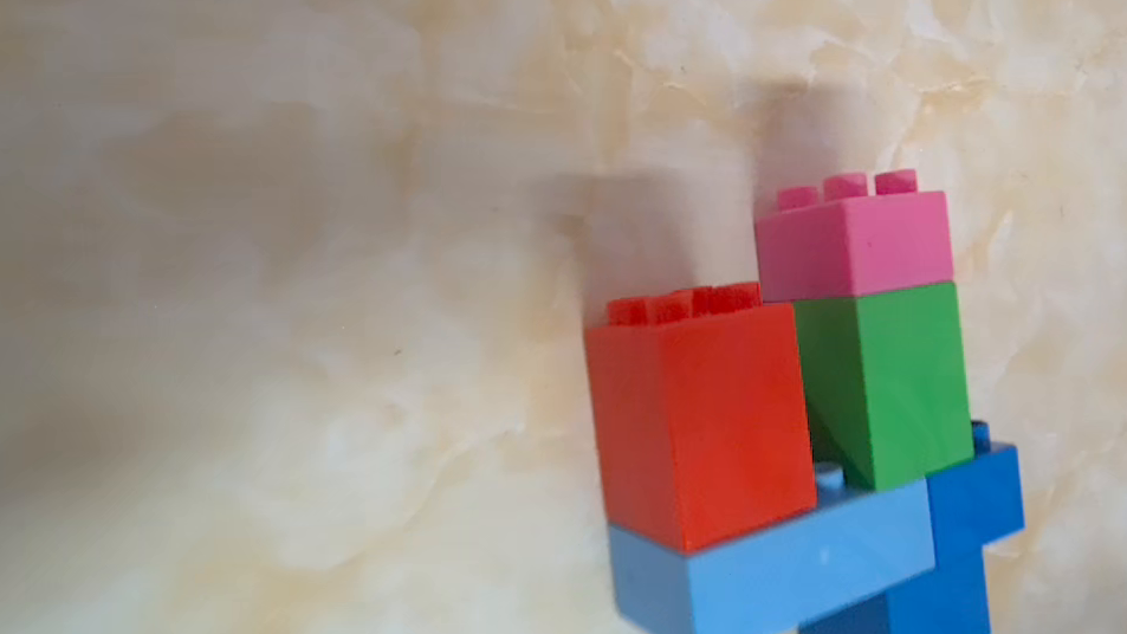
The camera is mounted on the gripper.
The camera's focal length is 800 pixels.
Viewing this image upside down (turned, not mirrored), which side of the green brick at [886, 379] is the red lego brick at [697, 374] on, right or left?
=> right
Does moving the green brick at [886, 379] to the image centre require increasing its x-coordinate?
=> no
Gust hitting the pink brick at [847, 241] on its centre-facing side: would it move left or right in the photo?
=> right
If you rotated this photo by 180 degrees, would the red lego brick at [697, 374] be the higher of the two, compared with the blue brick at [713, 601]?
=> no
